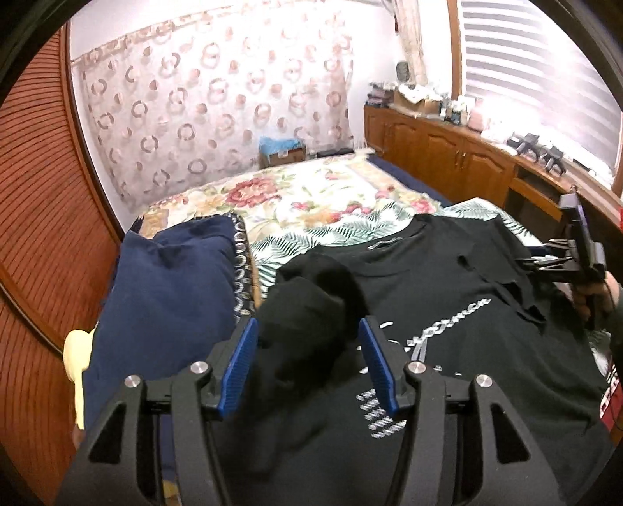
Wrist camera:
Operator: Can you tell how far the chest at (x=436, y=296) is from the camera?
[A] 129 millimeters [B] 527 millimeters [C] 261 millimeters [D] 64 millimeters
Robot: C
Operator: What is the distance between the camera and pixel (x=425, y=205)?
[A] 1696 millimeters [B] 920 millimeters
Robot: B
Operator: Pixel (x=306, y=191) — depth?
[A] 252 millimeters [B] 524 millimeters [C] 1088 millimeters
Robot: C
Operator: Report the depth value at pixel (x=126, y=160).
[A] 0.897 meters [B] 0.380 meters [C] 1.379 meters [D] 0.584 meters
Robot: C
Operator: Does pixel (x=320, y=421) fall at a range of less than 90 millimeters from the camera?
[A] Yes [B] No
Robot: B
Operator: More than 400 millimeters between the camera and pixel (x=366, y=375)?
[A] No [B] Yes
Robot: A
